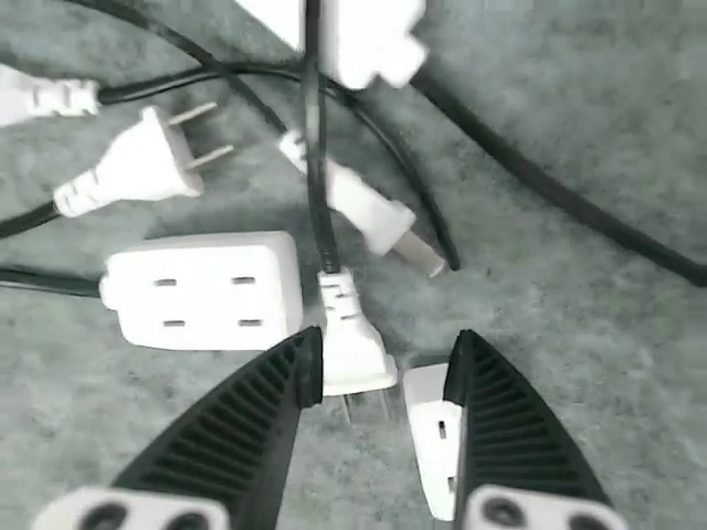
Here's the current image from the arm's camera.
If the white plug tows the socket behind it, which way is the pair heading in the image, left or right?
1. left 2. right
2.
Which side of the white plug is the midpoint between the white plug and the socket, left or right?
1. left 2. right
1.
